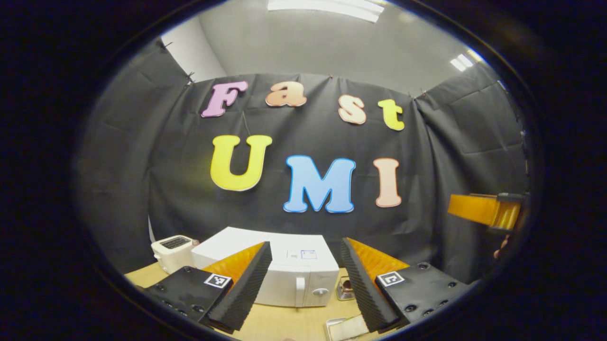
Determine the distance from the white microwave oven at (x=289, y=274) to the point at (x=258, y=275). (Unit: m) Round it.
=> 0.31
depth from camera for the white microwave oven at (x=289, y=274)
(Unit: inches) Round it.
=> 12
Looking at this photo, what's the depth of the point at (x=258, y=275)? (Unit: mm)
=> 91
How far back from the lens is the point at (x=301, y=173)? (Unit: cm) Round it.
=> 76
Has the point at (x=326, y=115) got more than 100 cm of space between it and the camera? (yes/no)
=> no
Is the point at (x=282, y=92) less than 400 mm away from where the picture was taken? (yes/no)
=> no
